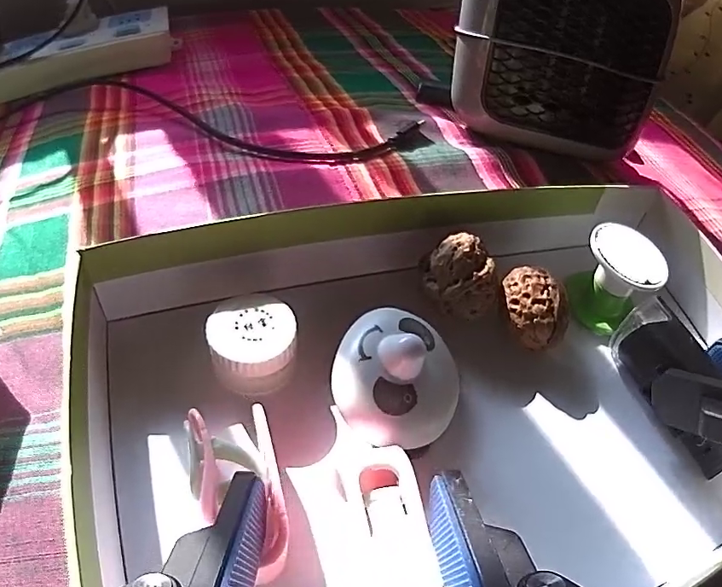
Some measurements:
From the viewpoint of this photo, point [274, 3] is 0.451 meters away.
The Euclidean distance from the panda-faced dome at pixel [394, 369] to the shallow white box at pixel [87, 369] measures 0.087 meters.
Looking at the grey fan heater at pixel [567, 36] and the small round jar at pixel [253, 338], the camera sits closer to the small round jar.
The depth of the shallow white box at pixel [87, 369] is 0.133 meters.
